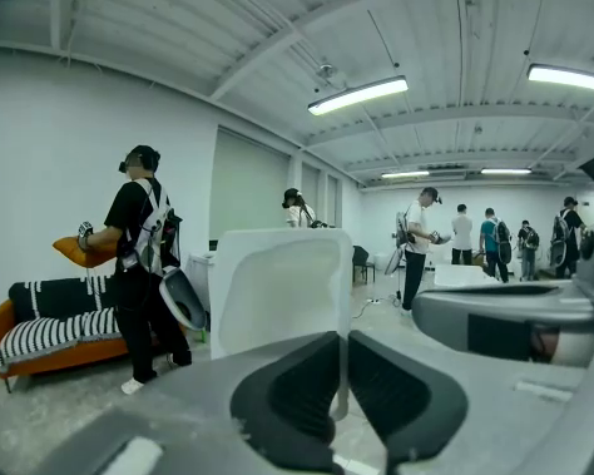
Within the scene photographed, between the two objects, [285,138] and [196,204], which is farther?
[285,138]

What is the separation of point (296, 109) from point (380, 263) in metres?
3.958

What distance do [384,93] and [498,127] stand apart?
223.6 cm

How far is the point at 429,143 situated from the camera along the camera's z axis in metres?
2.690

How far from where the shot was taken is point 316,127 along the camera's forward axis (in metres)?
2.758

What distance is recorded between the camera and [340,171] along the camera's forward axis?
14.040 ft

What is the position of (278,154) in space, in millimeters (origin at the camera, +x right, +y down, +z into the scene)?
(-341, -1405, 3119)

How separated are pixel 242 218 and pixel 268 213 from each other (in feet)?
1.599

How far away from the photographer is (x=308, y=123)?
2.674 metres

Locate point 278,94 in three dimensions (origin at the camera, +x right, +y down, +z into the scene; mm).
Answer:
(-288, -1747, 2038)

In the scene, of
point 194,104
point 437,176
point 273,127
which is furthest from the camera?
point 437,176

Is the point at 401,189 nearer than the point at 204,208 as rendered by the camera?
No

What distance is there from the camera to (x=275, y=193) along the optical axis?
3.114 m

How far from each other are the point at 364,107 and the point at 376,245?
11.465 ft

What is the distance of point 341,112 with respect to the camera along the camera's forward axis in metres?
2.304

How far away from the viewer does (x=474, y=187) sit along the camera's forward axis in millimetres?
3161

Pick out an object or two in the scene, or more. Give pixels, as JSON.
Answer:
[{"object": "trash", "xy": [280, 287]}, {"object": "orange sofa", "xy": [50, 337]}]

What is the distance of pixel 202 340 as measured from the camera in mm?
1647
